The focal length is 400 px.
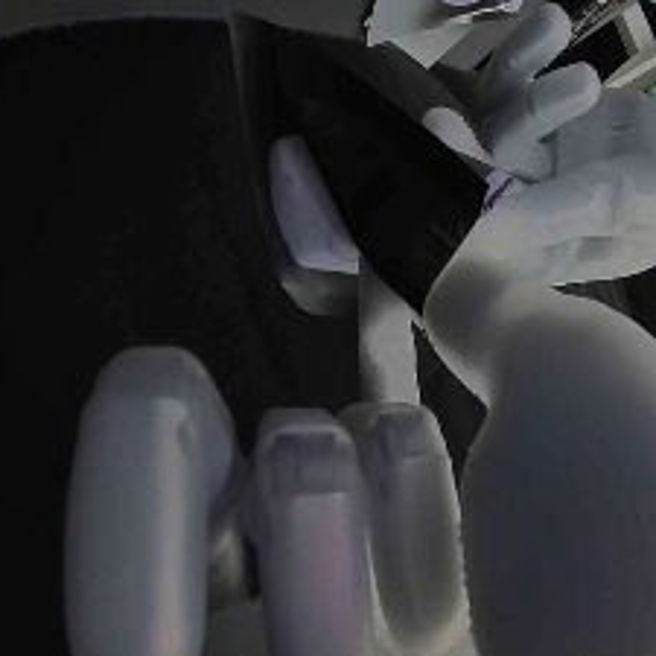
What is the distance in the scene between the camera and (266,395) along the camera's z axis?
557 mm

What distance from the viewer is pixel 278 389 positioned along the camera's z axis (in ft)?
1.874

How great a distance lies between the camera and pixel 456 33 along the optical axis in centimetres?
38.9

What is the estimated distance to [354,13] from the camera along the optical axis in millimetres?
306

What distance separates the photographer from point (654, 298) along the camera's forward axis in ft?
6.511
